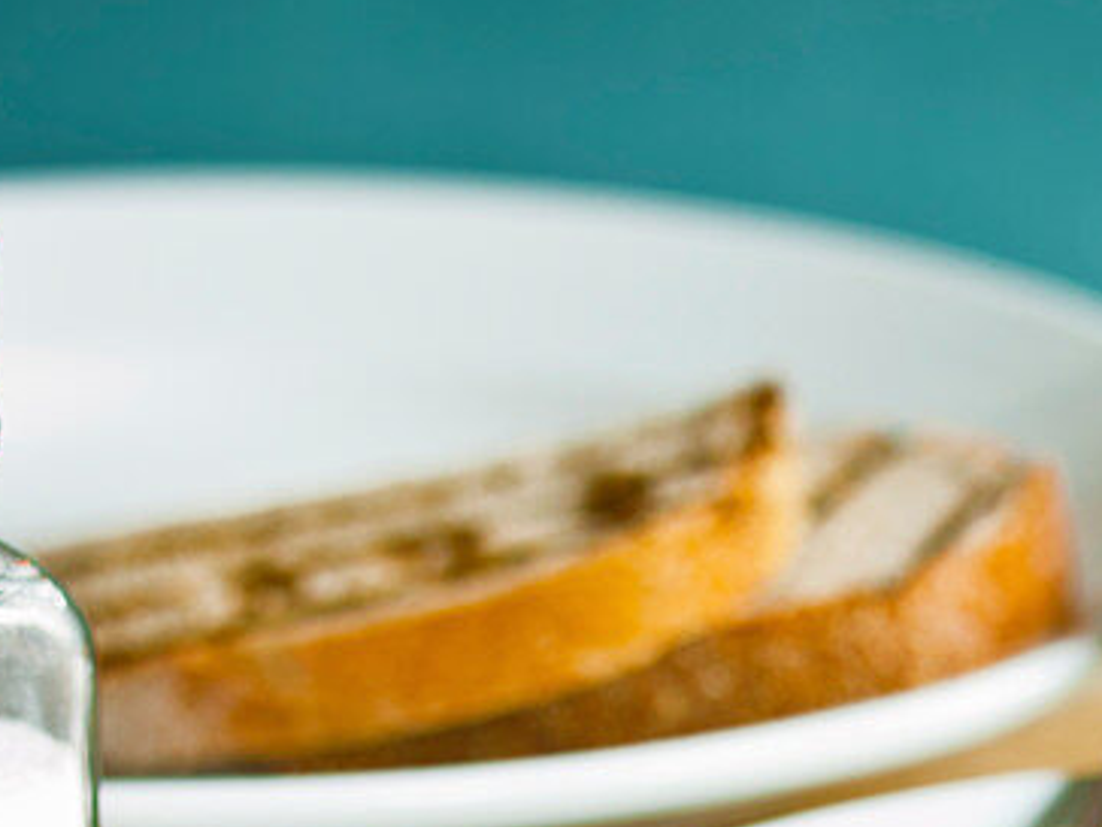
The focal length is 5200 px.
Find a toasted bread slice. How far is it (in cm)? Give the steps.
Pixel: (843, 601)
Opposite edges: (367, 761), (1061, 501)
Span in pixels = √((1061 - 367)² + (761 - 501)²) = 741 px
True span ≈ 9.5 cm
Distance = focal length · true span / span in pixels = 5200 · 9.5 / 741 = 66.7 cm
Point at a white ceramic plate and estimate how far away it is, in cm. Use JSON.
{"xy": [494, 365], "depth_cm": 75.6}
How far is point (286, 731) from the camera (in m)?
0.63
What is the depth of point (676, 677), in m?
0.65
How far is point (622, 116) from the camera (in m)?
0.97
